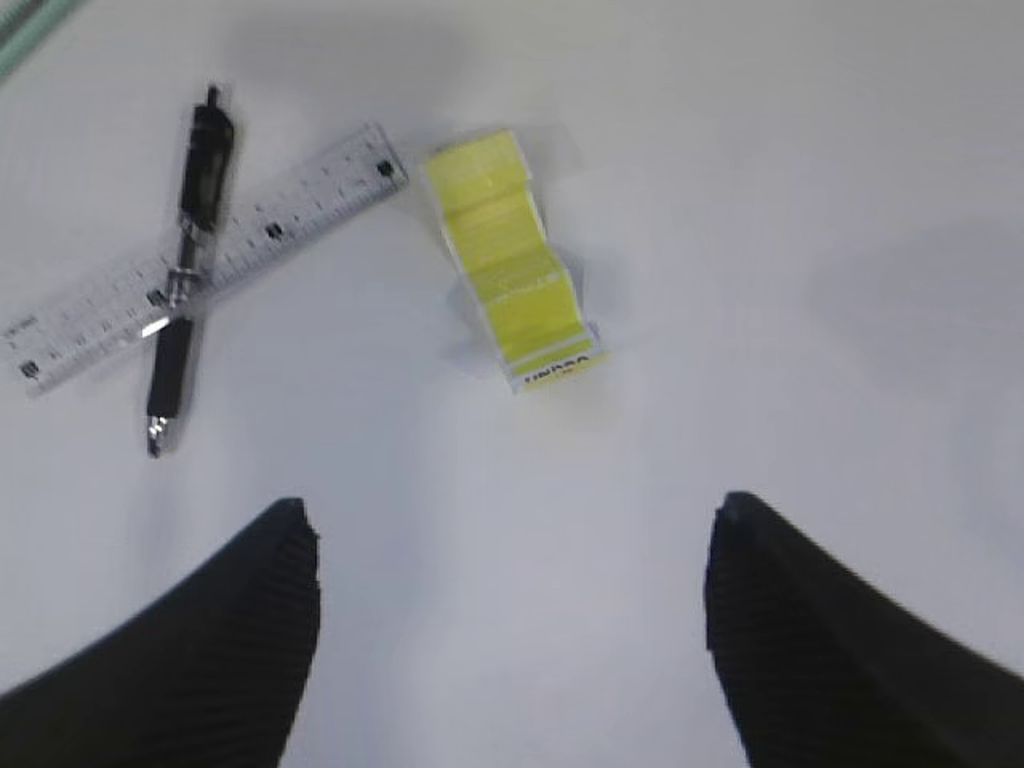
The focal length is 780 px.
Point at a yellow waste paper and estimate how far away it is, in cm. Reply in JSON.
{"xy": [509, 284], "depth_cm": 30.3}
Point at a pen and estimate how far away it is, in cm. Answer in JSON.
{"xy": [183, 264], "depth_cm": 30.2}
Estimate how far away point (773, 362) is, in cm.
31.5
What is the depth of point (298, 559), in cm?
10.7
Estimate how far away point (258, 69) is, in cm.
31.9
